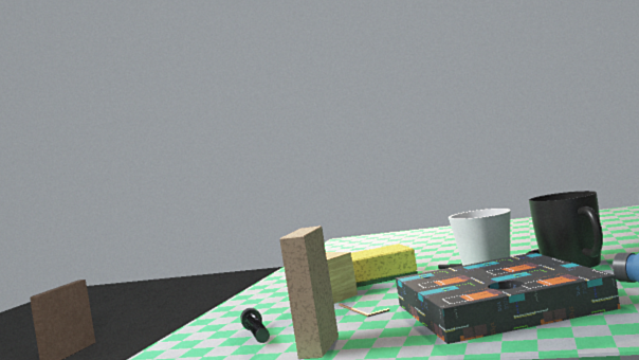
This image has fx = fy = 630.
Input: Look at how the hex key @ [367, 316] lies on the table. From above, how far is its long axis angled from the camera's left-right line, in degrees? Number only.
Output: 67
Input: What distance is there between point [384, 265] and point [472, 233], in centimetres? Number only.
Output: 15.3
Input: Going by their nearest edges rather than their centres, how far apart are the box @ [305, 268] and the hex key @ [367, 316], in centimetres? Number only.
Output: 6.8
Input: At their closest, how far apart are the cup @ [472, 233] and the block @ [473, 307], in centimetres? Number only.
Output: 2.2
